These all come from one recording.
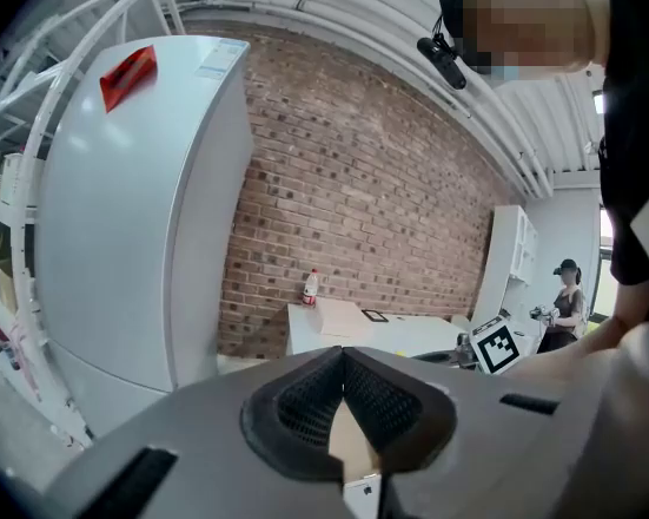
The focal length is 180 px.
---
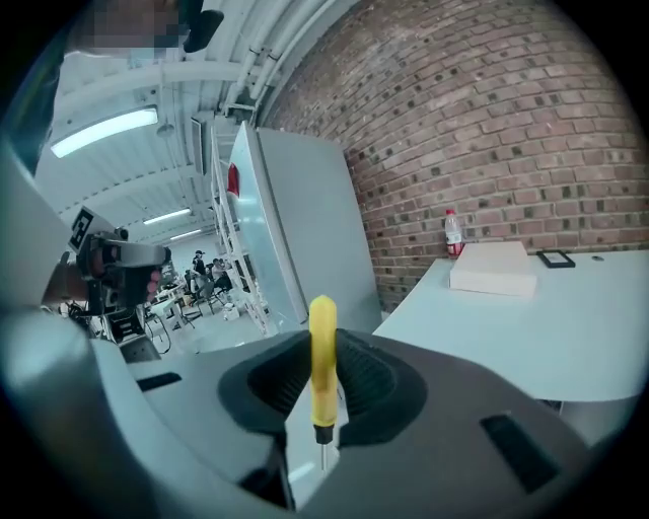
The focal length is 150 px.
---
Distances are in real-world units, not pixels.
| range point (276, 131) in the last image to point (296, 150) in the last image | 12.2 cm |
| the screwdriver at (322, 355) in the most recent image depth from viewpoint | 10.3 cm |
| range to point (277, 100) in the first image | 79.3 cm |
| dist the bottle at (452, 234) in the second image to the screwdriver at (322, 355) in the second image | 69.0 cm |
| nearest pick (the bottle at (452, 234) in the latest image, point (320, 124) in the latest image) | the bottle at (452, 234) in the latest image |
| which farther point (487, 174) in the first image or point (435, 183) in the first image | point (487, 174) in the first image |
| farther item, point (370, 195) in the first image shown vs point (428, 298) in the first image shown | point (428, 298) in the first image shown |
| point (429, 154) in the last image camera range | 52.2 cm |
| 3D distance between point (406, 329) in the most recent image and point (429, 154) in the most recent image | 71.0 cm |
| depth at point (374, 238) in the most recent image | 89.9 cm |
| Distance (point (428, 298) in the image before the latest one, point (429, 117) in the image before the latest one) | 146.4 cm |
